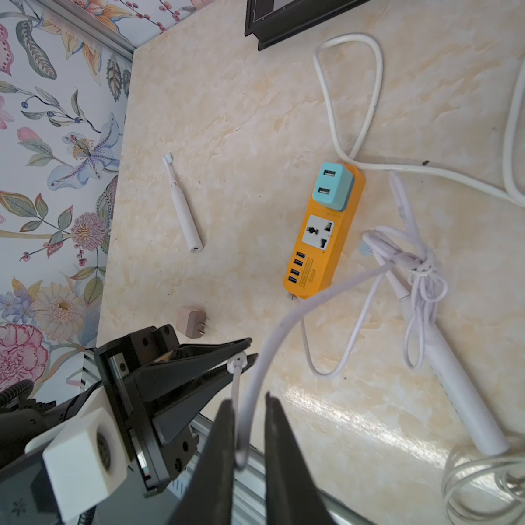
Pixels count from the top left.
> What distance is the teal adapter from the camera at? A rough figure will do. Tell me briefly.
12 inches.
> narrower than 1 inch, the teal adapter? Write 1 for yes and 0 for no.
0
